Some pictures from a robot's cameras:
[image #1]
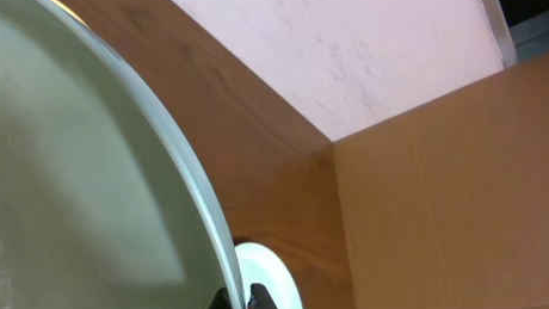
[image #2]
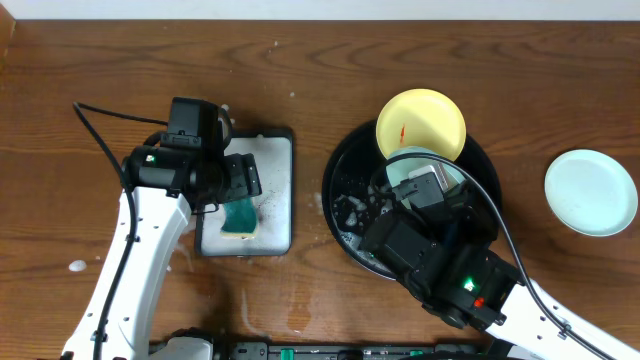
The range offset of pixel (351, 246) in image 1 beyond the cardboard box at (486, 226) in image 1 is fourteen centimetres.
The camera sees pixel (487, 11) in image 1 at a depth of seventy-two centimetres.
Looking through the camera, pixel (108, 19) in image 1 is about forty-nine centimetres away.
